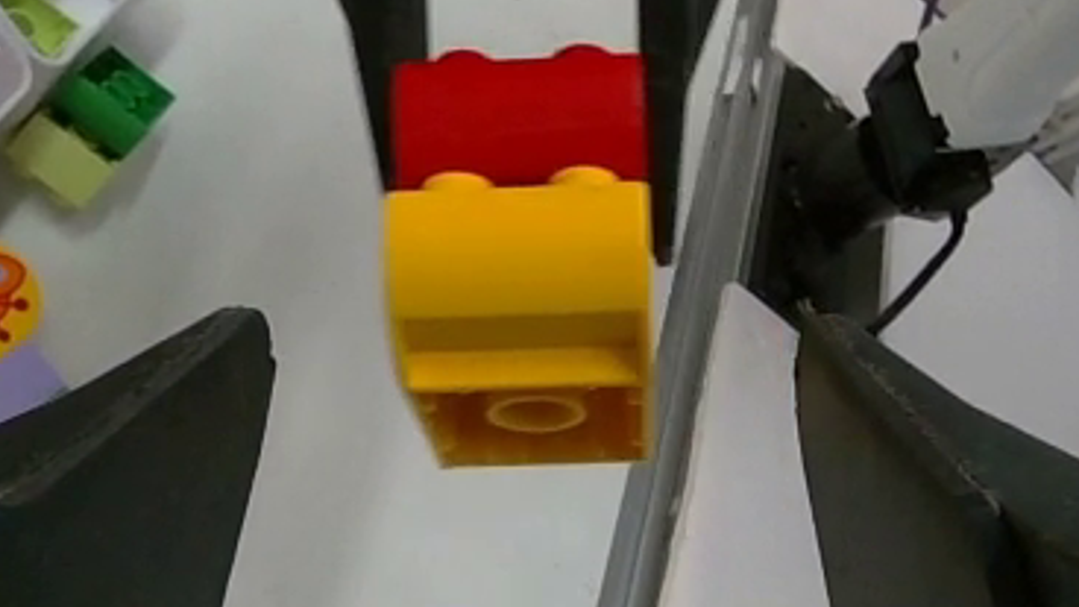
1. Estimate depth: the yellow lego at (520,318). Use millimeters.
I'd estimate 135 millimeters.
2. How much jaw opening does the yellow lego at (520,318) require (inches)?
1.2 inches, roughly.
